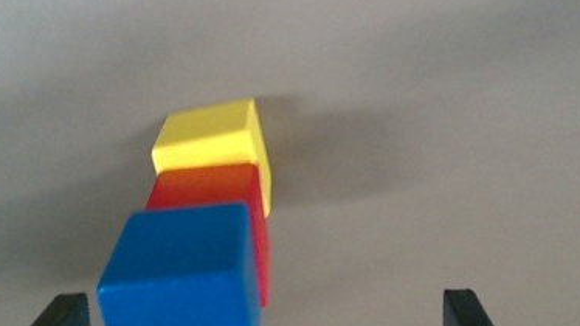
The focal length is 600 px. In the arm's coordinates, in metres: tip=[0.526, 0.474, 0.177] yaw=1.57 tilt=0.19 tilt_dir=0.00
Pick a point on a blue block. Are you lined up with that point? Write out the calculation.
Blue block: at (183, 319)
Going straight down, the gripper lands at: (282, 94)
Offset right in the image ≈ -0.032 m
Offset up in the image ≈ -0.034 m
Image right, in the arm's axes = (cos(yaw), sin(yaw)) = (cos(1.57), sin(1.57)) = (0.001, 1.000)
Image up, in the arm's axes = (-sin(yaw), cos(yaw)) = (-1.000, 0.001)
Move = offset right × image right + offset up × image up = -0.032 × (0.001, 1.000) + (-0.034) × (-1.000, 0.001) = (0.034, -0.032) m
Goal = tip + move = (0.526, 0.474) + (0.034, -0.032) = (0.560, 0.442) m
Distance to move = √(0.034² + (-0.032)²) = 0.047 m
Lined up (within 0.02 m)? 0.047 ≥ 0.02, so no
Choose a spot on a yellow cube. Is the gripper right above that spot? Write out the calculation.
Yellow cube: at (210, 135)
Going straight down, the gripper lands at: (282, 94)
Offset right in the image ≈ -0.034 m
Offset up in the image ≈ -0.005 m
Image right, in the arm's axes = (cos(yaw), sin(yaw)) = (cos(1.57), sin(1.57)) = (0.001, 1.000)
Image up, in the arm's axes = (-sin(yaw), cos(yaw)) = (-1.000, 0.001)
Move = offset right × image right + offset up × image up = -0.034 × (0.001, 1.000) + (-0.005) × (-1.000, 0.001) = (0.005, -0.034) m
Goal = tip + move = (0.526, 0.474) + (0.005, -0.034) = (0.531, 0.440) m
Distance to move = √(0.005² + (-0.034)²) = 0.034 m
Lined up (within 0.02 m)? 0.034 ≥ 0.02, so no
